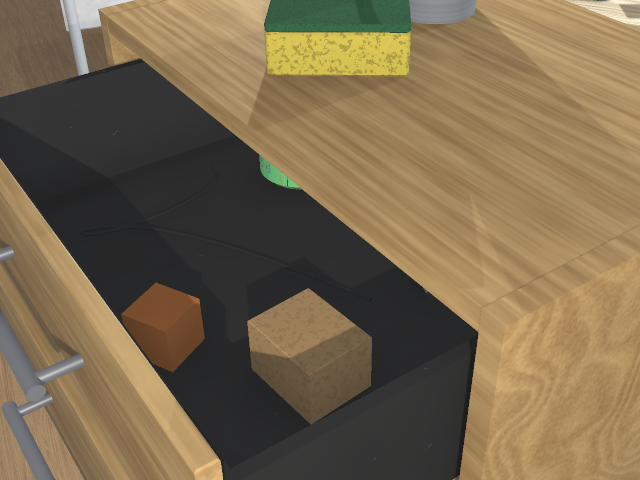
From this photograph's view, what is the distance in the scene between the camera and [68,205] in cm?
70.2

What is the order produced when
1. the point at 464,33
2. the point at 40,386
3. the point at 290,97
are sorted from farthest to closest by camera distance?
the point at 464,33 > the point at 290,97 > the point at 40,386

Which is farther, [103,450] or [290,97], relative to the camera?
[290,97]

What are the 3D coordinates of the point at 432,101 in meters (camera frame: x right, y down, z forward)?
(0.074, -0.092, 0.547)

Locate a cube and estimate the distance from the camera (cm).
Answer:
(165,325), 52.6 cm

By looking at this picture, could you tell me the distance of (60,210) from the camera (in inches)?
27.40

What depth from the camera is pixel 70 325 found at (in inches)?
18.14

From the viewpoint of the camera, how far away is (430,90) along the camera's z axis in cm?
56.0

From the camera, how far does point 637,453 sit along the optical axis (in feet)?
1.842

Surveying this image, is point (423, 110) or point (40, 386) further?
point (423, 110)

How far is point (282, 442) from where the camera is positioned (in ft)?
1.224

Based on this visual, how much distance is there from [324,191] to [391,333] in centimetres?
14.2

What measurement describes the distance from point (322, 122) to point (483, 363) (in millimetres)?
202

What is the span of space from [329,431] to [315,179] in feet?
0.513

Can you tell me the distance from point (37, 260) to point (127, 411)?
4.76 inches

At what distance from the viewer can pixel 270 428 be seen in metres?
0.504

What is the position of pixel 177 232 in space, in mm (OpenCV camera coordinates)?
(-114, -6, 663)

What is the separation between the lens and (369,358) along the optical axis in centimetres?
51.3
